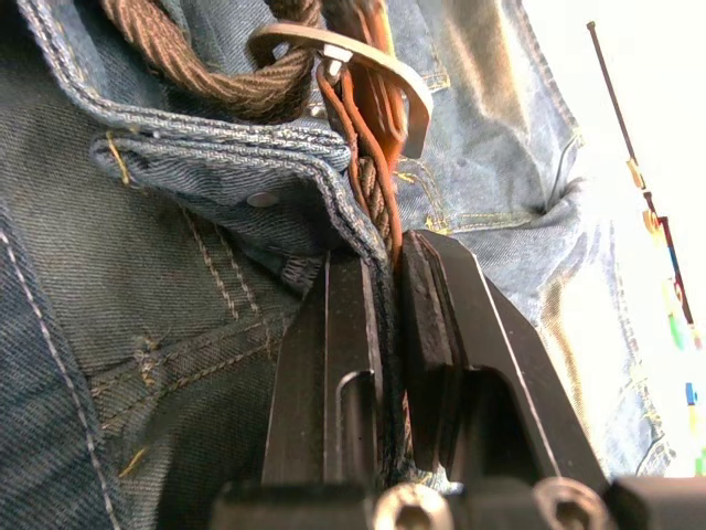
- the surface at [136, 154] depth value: 6.7 cm
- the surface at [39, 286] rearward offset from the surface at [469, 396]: 2.4 cm
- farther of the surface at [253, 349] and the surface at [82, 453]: the surface at [253, 349]
